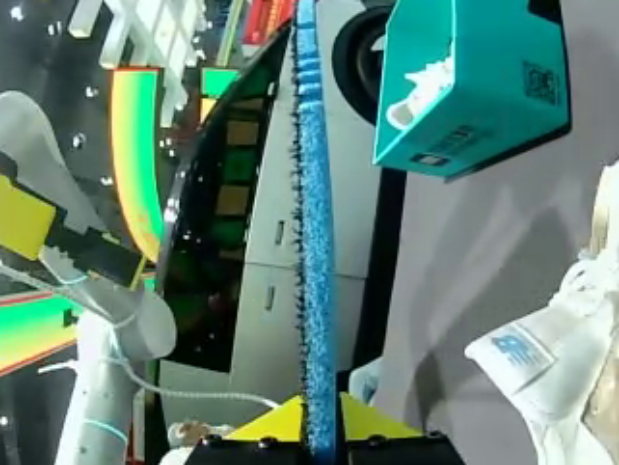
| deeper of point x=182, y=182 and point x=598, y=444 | Point x=182, y=182. |
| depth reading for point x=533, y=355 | 0.6 feet. |
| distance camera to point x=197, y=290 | 8.7 feet. |
